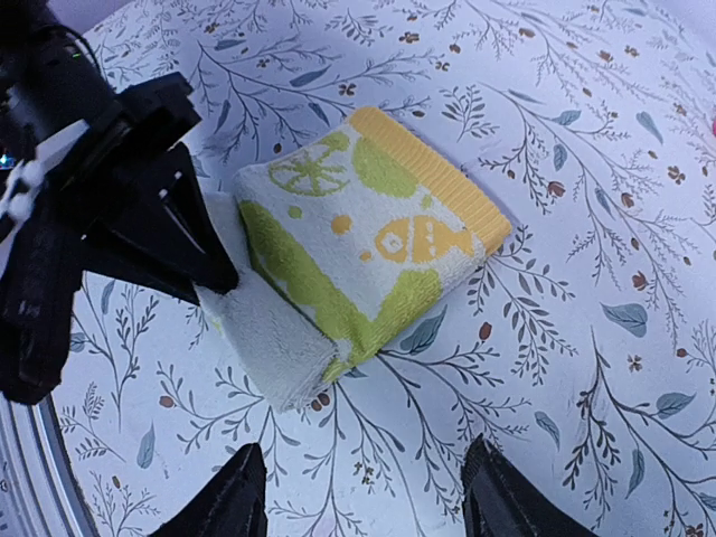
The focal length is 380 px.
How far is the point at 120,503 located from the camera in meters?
0.173

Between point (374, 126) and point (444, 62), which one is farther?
point (444, 62)

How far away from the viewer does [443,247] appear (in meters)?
0.183

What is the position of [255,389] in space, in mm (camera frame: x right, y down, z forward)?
(-56, 66, 193)

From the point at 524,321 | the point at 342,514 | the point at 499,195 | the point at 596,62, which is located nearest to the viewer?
the point at 342,514

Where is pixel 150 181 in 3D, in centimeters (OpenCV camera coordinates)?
(-8.5, -3.4, 13.7)

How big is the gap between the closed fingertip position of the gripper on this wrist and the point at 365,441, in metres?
0.091

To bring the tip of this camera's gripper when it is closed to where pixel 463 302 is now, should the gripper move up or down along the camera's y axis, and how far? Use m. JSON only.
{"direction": "up", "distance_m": 0.033}

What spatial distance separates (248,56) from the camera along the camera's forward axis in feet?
0.955

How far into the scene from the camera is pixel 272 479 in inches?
6.87

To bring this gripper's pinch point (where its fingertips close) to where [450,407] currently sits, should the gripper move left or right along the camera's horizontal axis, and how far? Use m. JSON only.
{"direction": "right", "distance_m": 0.044}

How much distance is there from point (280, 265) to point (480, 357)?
0.115 m

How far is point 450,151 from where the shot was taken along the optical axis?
23.0 centimetres

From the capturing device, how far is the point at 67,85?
11.2cm

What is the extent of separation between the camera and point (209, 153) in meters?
0.254

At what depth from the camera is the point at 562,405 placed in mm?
170

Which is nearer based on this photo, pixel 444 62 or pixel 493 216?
pixel 493 216

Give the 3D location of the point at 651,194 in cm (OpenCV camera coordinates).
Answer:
(19.8, -4.9, 20.3)

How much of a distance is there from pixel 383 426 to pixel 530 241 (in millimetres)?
130

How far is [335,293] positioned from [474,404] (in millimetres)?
90

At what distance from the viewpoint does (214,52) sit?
0.993 feet

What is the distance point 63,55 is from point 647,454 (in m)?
0.346

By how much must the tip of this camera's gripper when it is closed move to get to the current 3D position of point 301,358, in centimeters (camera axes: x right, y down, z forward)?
(-2.9, -0.9, 8.1)

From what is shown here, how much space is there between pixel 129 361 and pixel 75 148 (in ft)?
0.479

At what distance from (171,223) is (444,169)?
13.8 cm

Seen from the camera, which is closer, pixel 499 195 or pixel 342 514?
pixel 342 514

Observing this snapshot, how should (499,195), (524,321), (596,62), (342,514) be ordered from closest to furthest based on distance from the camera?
(342,514) → (524,321) → (499,195) → (596,62)
